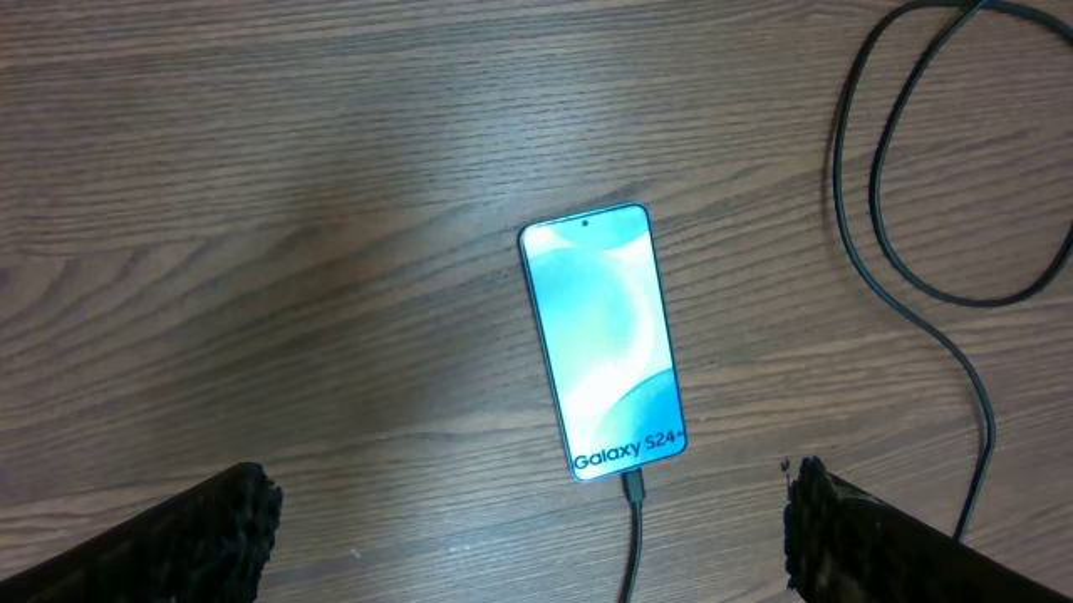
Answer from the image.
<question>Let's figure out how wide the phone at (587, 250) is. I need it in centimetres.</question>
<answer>My estimate is 7.4 centimetres.</answer>
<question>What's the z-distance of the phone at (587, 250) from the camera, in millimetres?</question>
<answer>It's 305 millimetres away.</answer>
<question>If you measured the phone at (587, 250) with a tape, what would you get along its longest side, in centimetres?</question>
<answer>Approximately 15.5 centimetres.</answer>
